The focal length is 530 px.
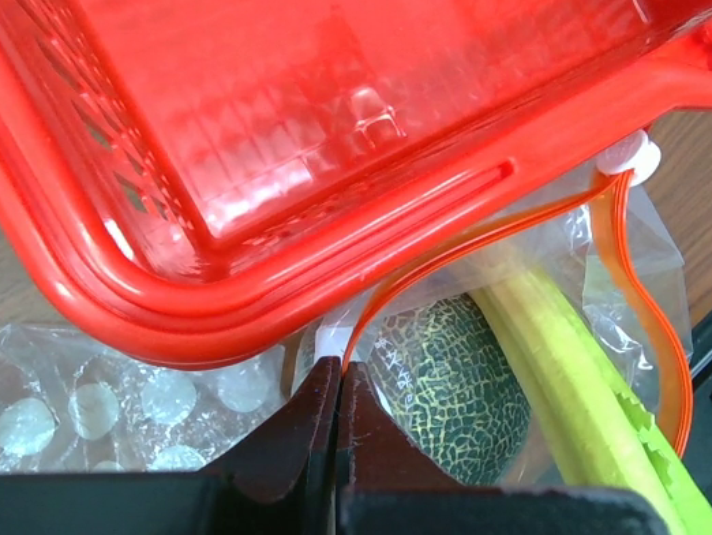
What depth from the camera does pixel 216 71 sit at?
1.029 ft

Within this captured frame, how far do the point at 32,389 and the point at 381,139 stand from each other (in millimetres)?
244

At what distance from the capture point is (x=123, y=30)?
0.301 metres

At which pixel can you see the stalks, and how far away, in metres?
(580, 369), 0.174 metres

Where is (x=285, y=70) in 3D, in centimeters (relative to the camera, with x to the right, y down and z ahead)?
(-4.2, -11.9, 32.5)

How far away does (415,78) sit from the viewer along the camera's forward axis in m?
0.349

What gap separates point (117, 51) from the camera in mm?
298

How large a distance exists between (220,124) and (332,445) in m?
0.257

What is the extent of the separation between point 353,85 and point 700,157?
0.966 feet

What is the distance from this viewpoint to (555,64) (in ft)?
1.243

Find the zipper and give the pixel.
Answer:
[648,302]

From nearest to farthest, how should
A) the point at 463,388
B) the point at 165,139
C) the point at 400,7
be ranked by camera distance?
the point at 463,388, the point at 165,139, the point at 400,7

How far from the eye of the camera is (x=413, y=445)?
0.091 metres

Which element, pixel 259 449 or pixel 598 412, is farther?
pixel 598 412

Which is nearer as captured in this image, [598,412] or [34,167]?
[34,167]

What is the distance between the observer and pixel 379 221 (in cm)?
12.0

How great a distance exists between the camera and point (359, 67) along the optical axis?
339 millimetres

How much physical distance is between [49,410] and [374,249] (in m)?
0.243

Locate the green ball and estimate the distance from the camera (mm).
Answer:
(453, 381), 207 mm

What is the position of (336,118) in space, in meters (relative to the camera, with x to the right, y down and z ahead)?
(-0.012, -0.092, 0.332)
